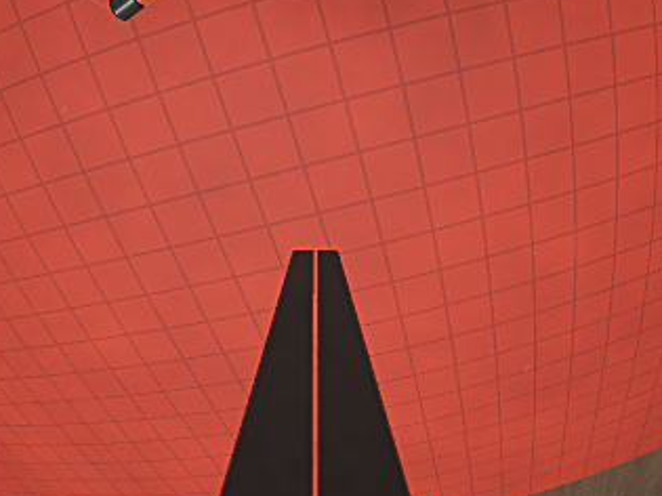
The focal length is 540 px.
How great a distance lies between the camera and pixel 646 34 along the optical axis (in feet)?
0.61

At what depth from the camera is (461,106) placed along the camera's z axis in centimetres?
20.3

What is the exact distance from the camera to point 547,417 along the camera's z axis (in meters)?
0.33

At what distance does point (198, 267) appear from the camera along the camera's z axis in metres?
0.24

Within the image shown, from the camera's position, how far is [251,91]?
19.6cm

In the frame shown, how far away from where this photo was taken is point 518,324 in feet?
0.90

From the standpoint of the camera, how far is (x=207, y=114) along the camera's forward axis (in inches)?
7.88

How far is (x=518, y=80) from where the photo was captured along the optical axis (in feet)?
0.65

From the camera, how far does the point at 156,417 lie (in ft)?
1.00
